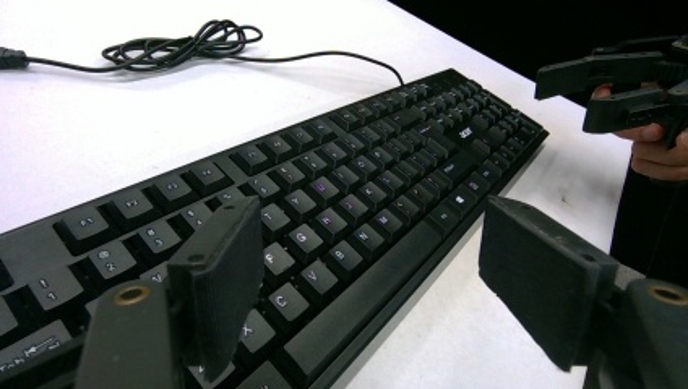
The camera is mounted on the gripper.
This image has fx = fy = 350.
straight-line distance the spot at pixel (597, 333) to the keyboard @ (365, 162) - 6.7 in
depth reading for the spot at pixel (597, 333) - 2.6 in
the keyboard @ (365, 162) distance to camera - 9.0 in
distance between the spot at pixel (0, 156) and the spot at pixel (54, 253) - 3.5 in
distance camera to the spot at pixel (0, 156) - 7.1 in
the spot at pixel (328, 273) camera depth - 6.5 in
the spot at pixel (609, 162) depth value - 15.3 in
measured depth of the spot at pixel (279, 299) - 5.9 in
